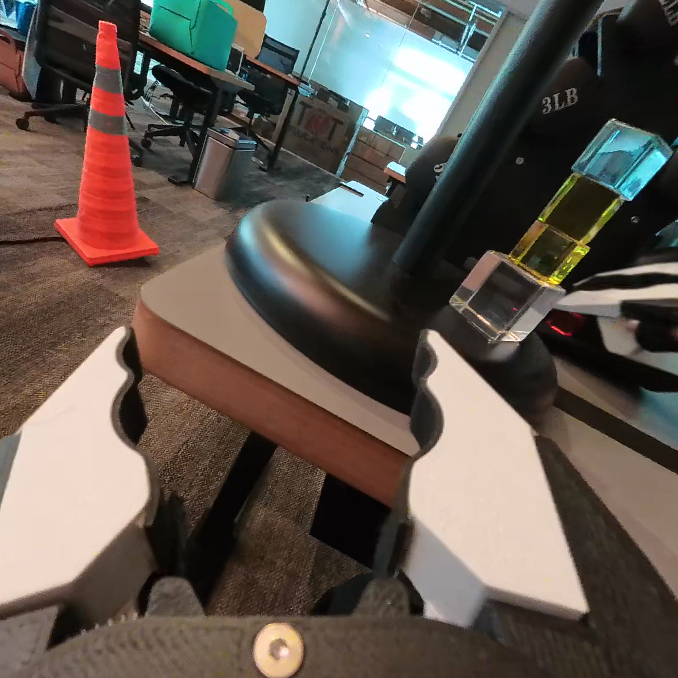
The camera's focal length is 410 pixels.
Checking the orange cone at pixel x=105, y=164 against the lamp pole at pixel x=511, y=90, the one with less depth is the lamp pole.
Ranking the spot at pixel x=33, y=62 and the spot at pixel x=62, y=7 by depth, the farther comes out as the spot at pixel x=33, y=62.
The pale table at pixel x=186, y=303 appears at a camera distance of 197 mm.
